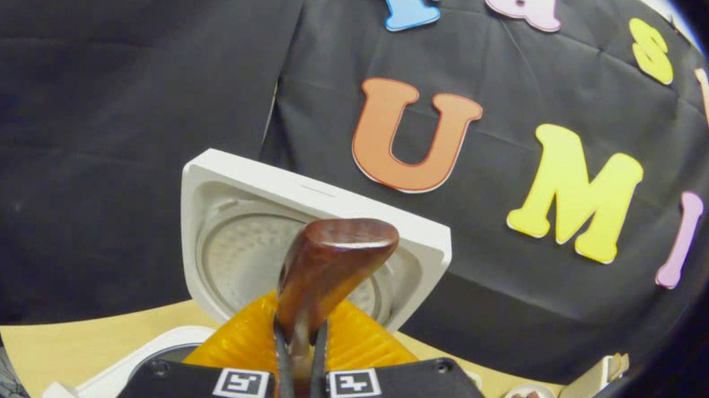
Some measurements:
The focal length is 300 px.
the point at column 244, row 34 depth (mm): 659
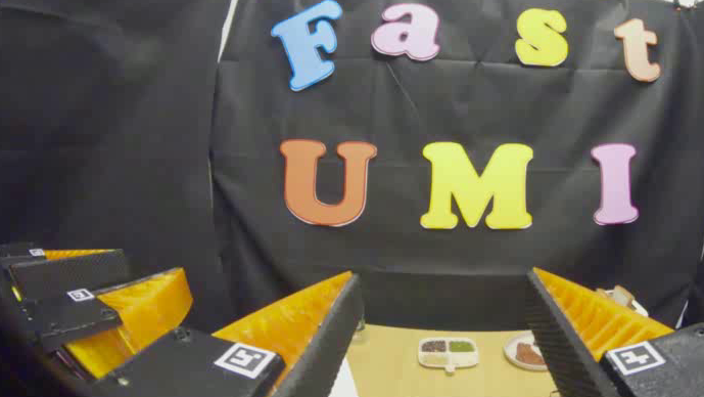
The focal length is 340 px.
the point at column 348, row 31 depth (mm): 1017
